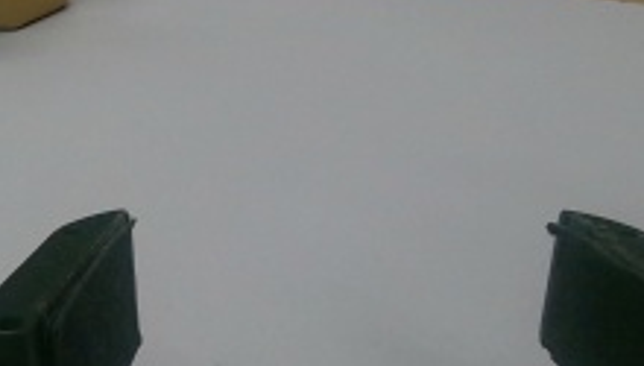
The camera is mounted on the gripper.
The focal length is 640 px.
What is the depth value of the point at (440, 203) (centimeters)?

23.2 cm.

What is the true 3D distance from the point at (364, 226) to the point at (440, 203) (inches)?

1.2 in.

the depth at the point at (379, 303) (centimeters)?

19.2 cm.

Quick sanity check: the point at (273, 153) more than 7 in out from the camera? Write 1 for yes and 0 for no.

1

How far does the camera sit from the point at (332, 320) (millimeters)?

186 mm.

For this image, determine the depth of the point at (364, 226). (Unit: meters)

0.221 m.

